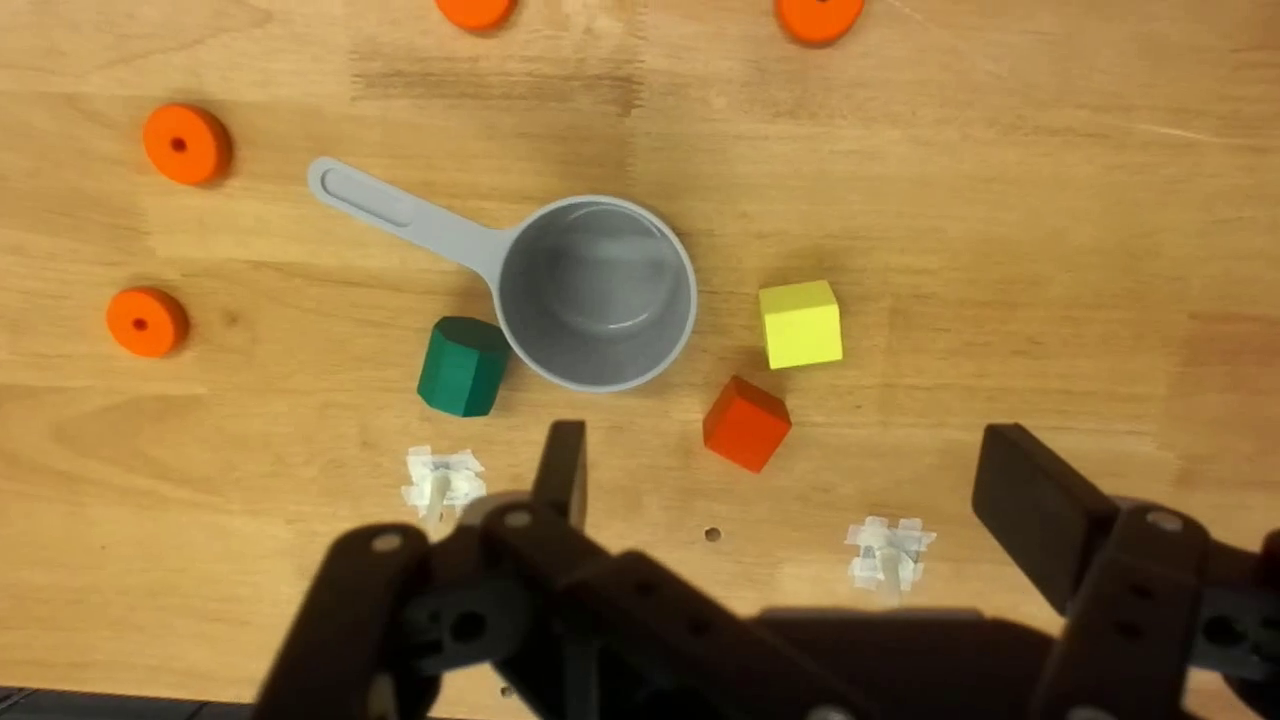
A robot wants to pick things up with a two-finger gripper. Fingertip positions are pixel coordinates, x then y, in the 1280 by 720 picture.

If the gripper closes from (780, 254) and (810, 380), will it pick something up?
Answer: Yes

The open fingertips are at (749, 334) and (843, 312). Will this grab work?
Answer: Yes

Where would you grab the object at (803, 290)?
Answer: [[739, 327], [852, 308]]

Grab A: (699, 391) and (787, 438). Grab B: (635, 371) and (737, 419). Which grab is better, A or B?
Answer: A

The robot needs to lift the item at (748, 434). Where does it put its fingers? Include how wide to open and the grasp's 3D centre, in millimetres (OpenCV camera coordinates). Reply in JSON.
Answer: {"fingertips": [[666, 414], [816, 430]], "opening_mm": 79, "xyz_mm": [51, 30, 382]}

